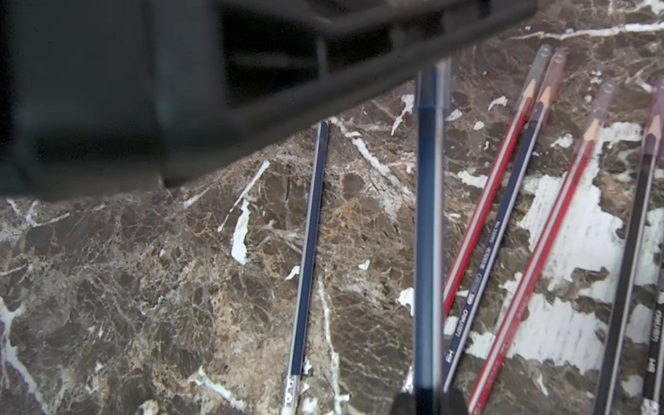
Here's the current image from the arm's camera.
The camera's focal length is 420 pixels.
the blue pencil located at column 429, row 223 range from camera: 0.101 m
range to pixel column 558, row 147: 0.212 m
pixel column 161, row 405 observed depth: 0.282 m
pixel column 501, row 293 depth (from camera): 0.202 m
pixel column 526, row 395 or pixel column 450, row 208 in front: pixel column 526, row 395
